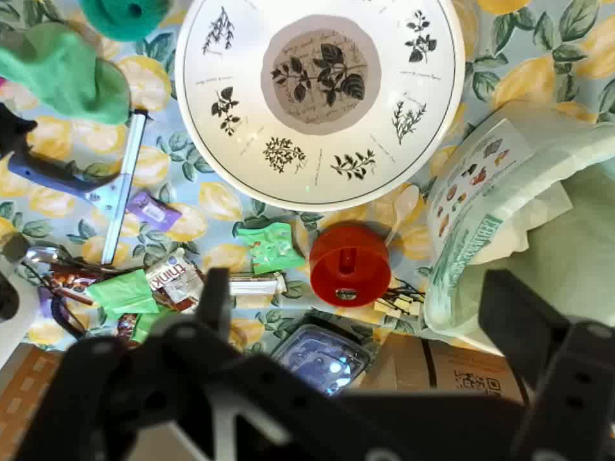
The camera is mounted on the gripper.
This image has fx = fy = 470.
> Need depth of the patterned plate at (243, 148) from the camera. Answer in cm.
I'd estimate 64.2 cm.
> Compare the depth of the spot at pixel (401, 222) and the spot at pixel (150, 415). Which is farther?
The spot at pixel (401, 222) is deeper.
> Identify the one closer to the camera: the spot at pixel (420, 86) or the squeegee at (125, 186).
Looks like the spot at pixel (420, 86).
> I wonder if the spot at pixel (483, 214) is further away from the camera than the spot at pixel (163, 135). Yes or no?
no
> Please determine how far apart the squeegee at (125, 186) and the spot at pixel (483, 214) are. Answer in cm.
51.3 cm
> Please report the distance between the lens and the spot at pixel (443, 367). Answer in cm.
Maybe 82.5 cm.
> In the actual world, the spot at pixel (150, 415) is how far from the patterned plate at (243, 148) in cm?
Just about 55.6 cm.
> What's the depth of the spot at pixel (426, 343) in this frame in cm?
Somewhere near 85.4 cm.
